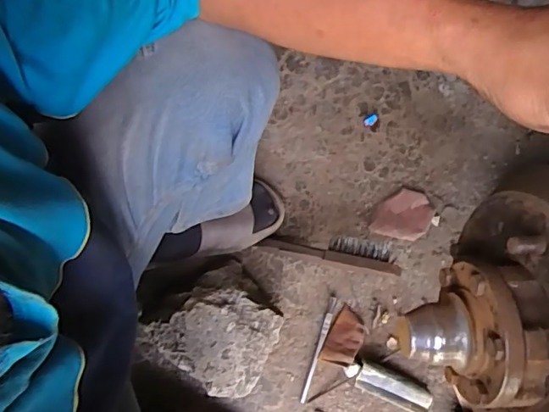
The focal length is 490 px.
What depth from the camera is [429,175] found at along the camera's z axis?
86.6 centimetres

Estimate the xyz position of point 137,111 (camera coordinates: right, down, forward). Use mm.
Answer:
(-108, -75, 386)

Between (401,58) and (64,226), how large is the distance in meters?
0.245

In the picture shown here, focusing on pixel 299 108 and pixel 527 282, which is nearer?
pixel 527 282

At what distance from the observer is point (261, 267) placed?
31.64 inches

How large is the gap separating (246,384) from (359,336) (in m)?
0.200

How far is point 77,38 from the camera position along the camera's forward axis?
309 mm

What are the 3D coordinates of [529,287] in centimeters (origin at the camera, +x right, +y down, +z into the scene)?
(19.0, 6.1, 36.6)

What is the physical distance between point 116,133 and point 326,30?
19.1 cm

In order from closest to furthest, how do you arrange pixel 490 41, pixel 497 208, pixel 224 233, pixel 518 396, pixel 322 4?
pixel 490 41, pixel 322 4, pixel 518 396, pixel 497 208, pixel 224 233

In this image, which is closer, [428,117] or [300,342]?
[300,342]

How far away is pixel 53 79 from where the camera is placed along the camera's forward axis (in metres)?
0.322

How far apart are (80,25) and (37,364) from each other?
0.678 feet

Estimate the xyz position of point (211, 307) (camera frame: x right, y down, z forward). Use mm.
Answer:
(-87, 140, 678)

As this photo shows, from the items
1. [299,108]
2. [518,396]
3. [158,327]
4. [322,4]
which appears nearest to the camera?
[322,4]

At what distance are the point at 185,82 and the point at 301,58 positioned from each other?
576 mm

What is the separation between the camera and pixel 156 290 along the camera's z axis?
2.538 feet

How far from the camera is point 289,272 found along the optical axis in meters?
0.805

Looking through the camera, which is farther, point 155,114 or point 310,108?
point 310,108

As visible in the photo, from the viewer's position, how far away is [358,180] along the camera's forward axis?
0.860 m

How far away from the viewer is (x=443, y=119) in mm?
900

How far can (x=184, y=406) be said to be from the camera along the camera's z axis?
697mm

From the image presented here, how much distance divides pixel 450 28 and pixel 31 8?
0.759ft
